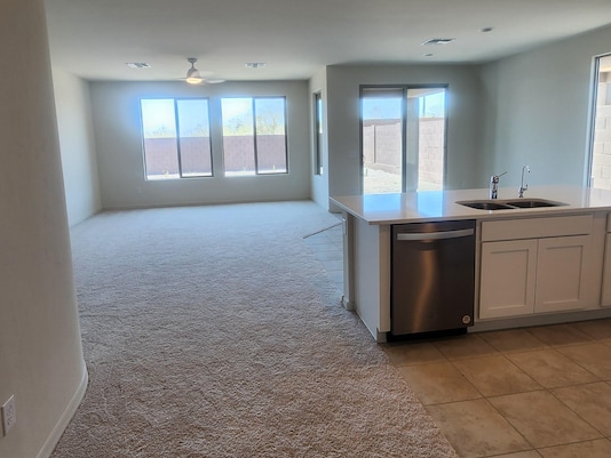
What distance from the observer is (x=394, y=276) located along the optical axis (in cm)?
290

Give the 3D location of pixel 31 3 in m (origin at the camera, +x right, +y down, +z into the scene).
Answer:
(-1.27, -1.04, 2.04)

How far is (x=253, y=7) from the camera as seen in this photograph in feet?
13.7

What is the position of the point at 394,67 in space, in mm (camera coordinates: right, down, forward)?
(1561, -2849, 7995)

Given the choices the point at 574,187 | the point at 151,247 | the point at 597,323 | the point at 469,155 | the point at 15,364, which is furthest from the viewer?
the point at 469,155

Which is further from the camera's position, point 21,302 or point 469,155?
point 469,155

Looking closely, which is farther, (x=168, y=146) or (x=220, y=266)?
(x=168, y=146)

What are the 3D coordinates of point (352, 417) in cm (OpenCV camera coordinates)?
(23, 94, 224)

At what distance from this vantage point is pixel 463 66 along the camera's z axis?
8206 mm

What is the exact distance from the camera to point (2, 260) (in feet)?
5.42

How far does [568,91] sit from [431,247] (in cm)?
463

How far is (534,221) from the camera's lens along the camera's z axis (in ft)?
9.95

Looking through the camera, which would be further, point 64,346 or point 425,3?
point 425,3

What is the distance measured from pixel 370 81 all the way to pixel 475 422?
6.78m

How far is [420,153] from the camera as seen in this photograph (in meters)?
8.54

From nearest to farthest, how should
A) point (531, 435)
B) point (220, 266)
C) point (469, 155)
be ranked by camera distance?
point (531, 435) → point (220, 266) → point (469, 155)

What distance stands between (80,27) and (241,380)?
4188 millimetres

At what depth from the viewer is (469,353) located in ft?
9.55

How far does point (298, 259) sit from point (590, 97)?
166 inches

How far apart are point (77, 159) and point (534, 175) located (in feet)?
24.9

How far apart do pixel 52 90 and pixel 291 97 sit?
766cm

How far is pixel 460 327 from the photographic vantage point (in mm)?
3075

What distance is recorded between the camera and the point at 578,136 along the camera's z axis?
600 centimetres
